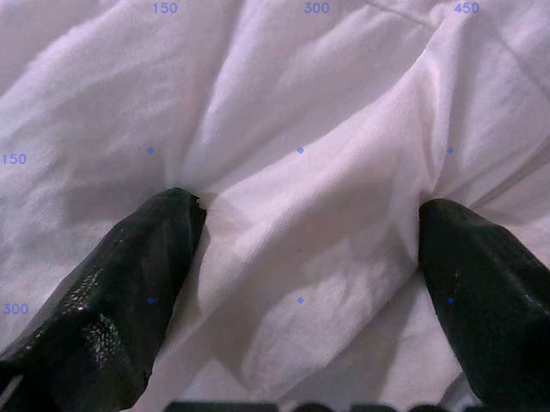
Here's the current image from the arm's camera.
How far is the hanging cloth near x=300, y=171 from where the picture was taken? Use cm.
9.1

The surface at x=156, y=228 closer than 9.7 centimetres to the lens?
Yes.

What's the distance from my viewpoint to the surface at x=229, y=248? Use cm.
8.8

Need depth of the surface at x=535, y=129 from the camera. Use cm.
9.1

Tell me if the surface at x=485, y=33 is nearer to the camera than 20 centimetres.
Yes.

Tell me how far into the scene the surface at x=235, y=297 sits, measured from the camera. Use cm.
8.5

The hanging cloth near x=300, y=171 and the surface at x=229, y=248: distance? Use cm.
2.7

